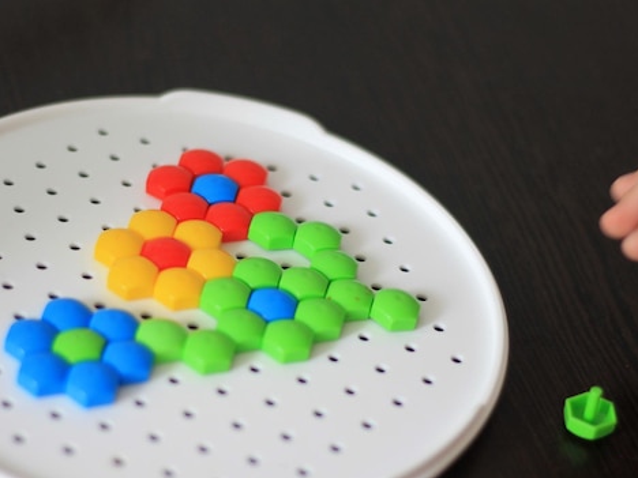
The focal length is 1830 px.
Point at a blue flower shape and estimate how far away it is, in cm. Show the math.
Pixel: (78, 353)
Edge pixels: (4, 345), (153, 360)
Size in the image = sqrt((153 - 4)^2 + (360 - 345)^2) = 150 px
True size: about 5.2 cm
Depth = focal length * true size / size in the image = 1830 * 5.2 / 150 = 63.4 cm
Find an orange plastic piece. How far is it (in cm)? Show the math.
Pixel: (132, 278)
Edge pixels: (108, 282), (157, 273)
Size in the image = sqrt((157 - 108)^2 + (282 - 273)^2) = 50 px
True size: about 1.8 cm
Depth = focal length * true size / size in the image = 1830 * 1.8 / 50 = 65.9 cm
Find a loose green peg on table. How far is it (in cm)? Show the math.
Pixel: (589, 414)
Edge pixels: (563, 406), (615, 424)
Size in the image = sqrt((615 - 563)^2 + (424 - 406)^2) = 55 px
True size: about 2.0 cm
Depth = focal length * true size / size in the image = 1830 * 2.0 / 55 = 66.5 cm
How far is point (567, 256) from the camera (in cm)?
75.0
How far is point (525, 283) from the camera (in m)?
0.728
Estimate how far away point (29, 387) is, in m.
0.623
